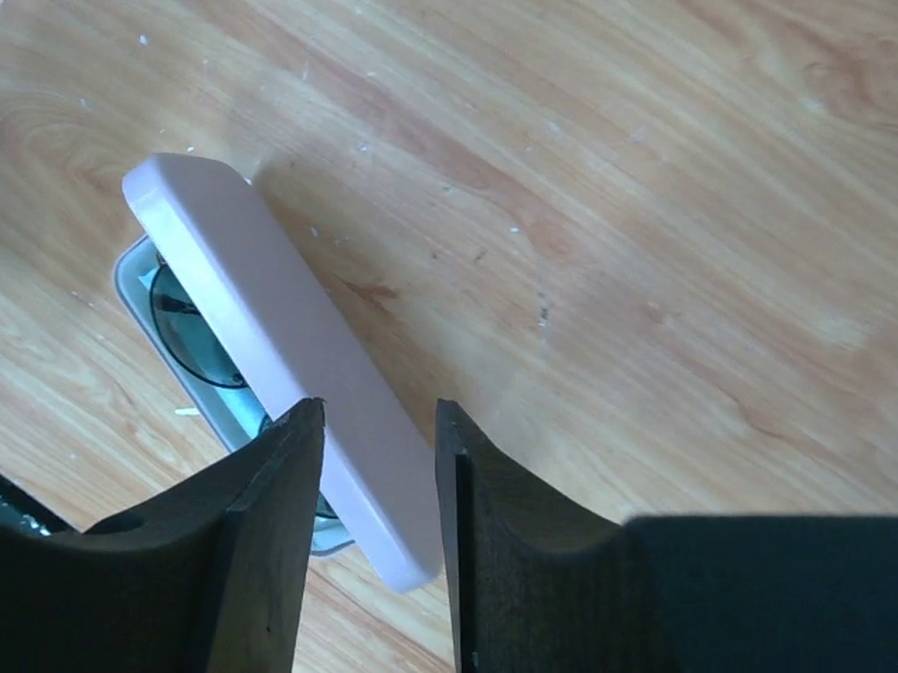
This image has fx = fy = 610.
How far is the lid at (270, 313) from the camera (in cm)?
19.0
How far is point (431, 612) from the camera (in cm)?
28.7
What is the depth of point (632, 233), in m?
0.229
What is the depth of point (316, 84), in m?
0.240
